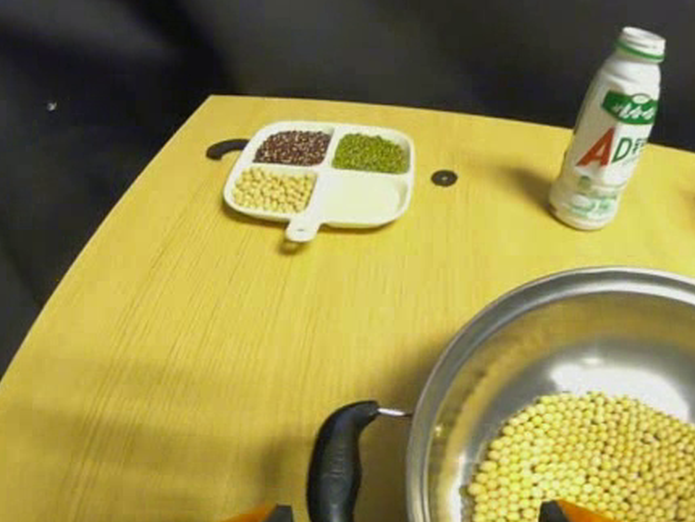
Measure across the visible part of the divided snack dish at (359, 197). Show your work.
True size ≈ 16.0 cm
Opposite edges: (230, 173), (410, 191)
Size in the image = sqrt((410 - 230)^2 + (191 - 173)^2) = 181 px
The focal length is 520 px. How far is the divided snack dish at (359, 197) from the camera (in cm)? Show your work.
Distance = focal length * true size / size in the image = 520 * 16.0 / 181 = 46.0 cm
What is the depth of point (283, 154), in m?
0.455
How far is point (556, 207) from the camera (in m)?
0.462
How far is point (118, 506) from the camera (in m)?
0.216
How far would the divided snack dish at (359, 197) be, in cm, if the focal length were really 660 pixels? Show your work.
Distance = focal length * true size / size in the image = 660 * 16.0 / 181 = 58.3 cm
